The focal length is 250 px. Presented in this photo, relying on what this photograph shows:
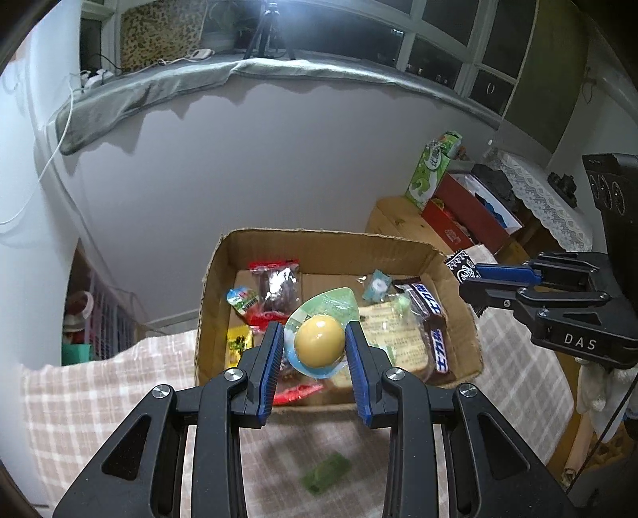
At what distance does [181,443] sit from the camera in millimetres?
55

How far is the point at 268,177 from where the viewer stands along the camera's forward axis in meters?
0.595

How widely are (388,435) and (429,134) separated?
2.776ft

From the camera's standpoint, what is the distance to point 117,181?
39.5cm

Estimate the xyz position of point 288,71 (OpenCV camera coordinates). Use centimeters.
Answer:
(-5.5, -40.0, 39.1)

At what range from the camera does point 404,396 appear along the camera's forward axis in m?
0.066

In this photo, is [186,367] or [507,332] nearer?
[186,367]

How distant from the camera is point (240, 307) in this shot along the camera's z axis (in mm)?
222

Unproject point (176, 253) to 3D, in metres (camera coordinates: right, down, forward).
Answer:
(-0.405, -0.035, 0.637)

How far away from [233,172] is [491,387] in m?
0.649

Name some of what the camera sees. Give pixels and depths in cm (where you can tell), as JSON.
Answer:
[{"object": "green candy", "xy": [326, 472], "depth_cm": 16.1}, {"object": "cardboard box", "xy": [319, 241], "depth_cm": 26.3}, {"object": "checked tablecloth", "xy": [99, 390]}, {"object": "yellow jelly cup", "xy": [319, 346], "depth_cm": 11.0}, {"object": "bread pack", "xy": [398, 338], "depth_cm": 21.6}]

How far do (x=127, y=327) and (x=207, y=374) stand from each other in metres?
0.777

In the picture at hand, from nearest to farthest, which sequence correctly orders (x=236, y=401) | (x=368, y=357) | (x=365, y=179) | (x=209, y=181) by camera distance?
(x=236, y=401), (x=368, y=357), (x=209, y=181), (x=365, y=179)

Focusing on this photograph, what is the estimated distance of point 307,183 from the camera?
2.176 ft

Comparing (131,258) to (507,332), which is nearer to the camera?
(507,332)

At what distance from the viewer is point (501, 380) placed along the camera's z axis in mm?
232

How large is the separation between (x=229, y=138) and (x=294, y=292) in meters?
0.418

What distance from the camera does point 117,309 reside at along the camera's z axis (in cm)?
61.9
